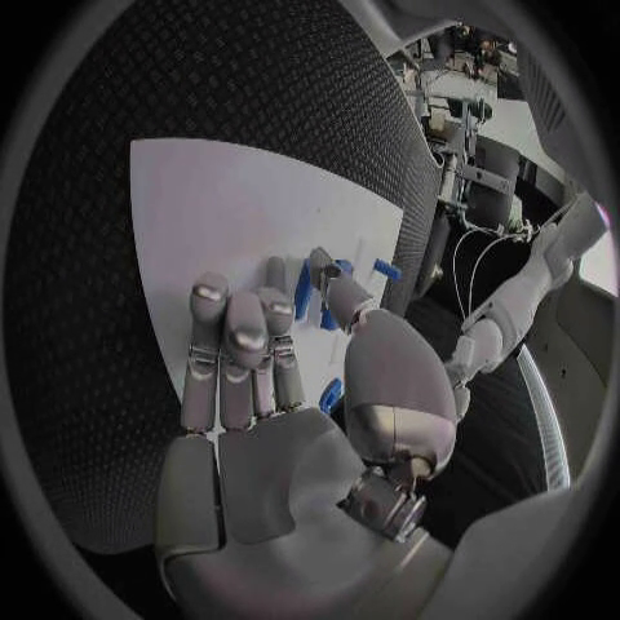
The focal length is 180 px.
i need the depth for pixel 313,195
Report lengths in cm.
~13.9 cm
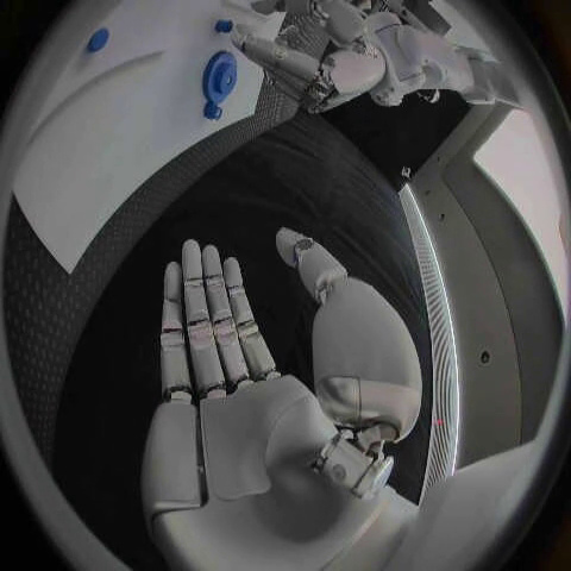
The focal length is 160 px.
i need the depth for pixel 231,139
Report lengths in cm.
~28.8 cm
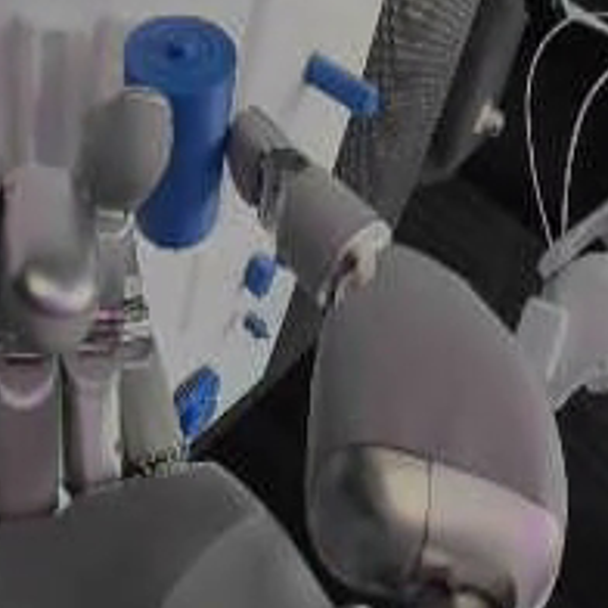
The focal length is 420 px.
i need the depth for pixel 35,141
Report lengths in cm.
~11.1 cm
